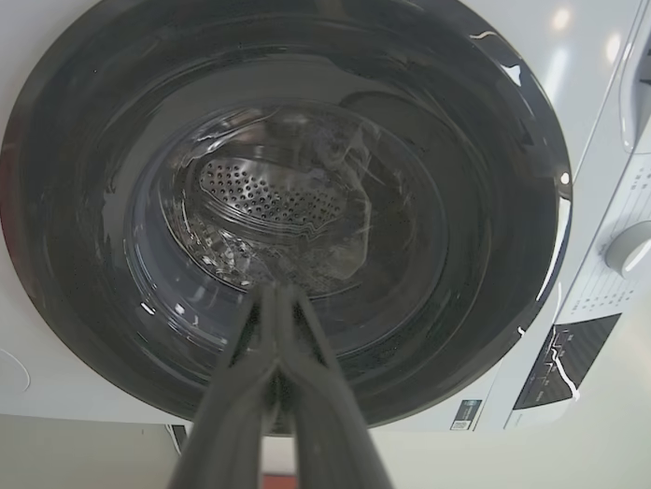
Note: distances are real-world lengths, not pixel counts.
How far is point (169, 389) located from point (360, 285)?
245 mm

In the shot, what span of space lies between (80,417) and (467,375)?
50.9 cm

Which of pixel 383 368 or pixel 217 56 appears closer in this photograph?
pixel 217 56

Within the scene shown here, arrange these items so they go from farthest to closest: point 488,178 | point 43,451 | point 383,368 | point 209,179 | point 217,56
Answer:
1. point 43,451
2. point 383,368
3. point 209,179
4. point 488,178
5. point 217,56

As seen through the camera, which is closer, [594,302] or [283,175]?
[283,175]

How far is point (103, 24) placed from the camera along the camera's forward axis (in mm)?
291

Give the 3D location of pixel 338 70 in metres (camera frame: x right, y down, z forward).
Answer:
(0.009, -0.123, 0.323)

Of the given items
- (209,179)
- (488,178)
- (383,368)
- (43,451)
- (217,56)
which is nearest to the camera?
(217,56)

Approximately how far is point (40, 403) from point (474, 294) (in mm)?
573

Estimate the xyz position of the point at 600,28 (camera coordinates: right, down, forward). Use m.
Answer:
(0.193, -0.152, 0.332)

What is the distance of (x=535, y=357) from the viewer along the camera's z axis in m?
0.55

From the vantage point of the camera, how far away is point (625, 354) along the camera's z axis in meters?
0.63

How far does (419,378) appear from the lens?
49.4cm

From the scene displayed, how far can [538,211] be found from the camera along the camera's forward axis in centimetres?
37.6

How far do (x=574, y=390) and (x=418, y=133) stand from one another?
42.4 centimetres

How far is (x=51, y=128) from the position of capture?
33.2cm

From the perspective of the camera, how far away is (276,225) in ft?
1.53

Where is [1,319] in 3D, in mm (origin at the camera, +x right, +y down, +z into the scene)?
(-371, 87, 490)

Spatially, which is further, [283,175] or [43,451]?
[43,451]

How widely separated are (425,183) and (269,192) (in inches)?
5.76

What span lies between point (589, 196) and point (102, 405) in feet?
2.01

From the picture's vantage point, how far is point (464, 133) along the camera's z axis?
0.35 metres

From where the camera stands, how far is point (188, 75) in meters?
0.32
